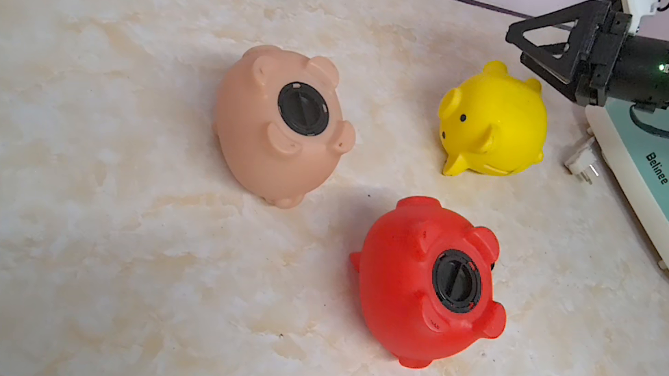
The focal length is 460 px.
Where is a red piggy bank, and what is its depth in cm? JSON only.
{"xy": [427, 283], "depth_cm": 32.0}
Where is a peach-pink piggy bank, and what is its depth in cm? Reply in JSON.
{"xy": [278, 127], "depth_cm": 33.6}
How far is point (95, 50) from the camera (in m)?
0.418
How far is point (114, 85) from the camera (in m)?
0.407
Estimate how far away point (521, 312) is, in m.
0.467
